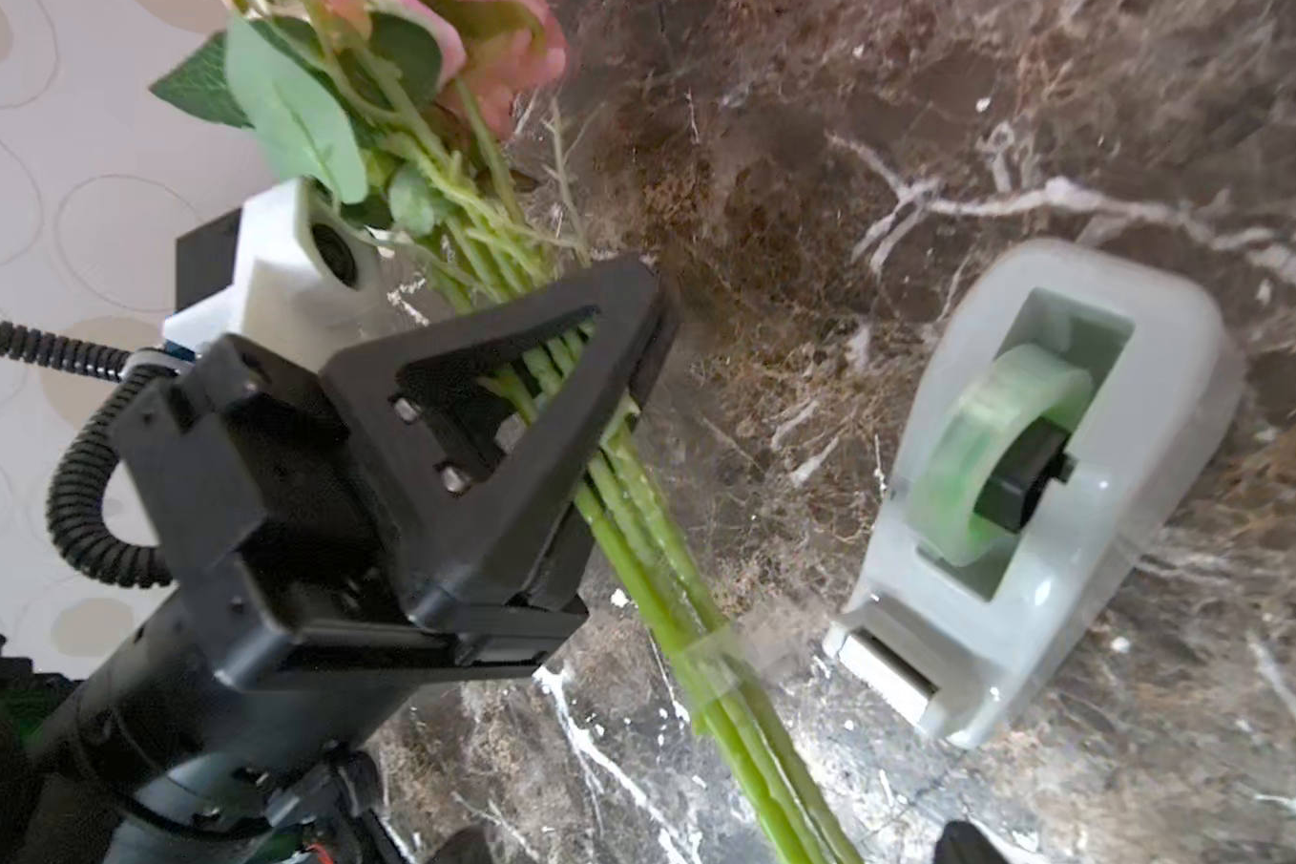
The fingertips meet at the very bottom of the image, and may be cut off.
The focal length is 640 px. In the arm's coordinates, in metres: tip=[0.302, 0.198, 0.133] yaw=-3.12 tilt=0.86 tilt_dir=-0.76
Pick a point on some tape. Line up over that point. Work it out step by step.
Tape: at (1030, 385)
Where the gripper would land: (932, 740)
Offset right in the image ≈ 0.031 m
Offset up in the image ≈ 0.076 m
Image right, in the arm's axes = (cos(yaw), sin(yaw)) = (cos(-3.12), sin(-3.12)) = (-1.000, -0.022)
Image up, in the arm's axes = (-sin(yaw), cos(yaw)) = (0.022, -1.000)
Move = offset right × image right + offset up × image up = 0.031 × (-1.000, -0.022) + 0.076 × (0.022, -1.000) = (-0.029, -0.077) m
Goal = tip + move = (0.302, 0.198) + (-0.029, -0.077) = (0.273, 0.121) m
Distance to move = √((-0.029)² + (-0.077)²) = 0.082 m
Lined up already (within 0.02 m)? 0.082 ≥ 0.02, so no
